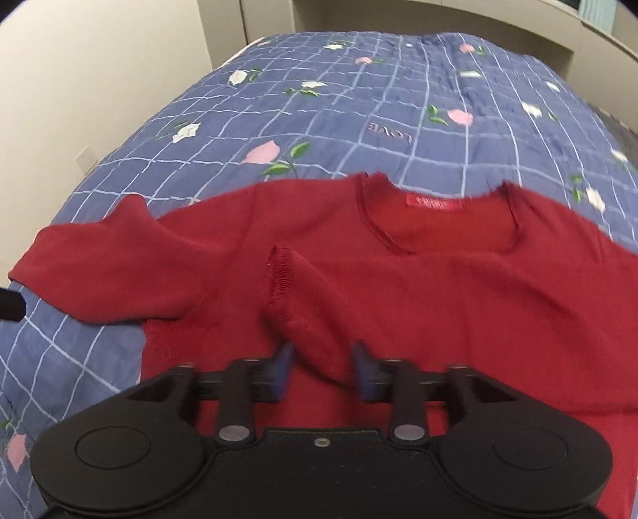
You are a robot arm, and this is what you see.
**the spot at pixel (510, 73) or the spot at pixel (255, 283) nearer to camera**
the spot at pixel (255, 283)

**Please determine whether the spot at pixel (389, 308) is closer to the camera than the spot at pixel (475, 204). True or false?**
true

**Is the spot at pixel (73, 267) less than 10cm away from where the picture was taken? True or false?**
false

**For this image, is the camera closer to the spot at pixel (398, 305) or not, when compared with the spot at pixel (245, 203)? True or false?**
true

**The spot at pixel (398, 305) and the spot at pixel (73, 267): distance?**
31.9cm

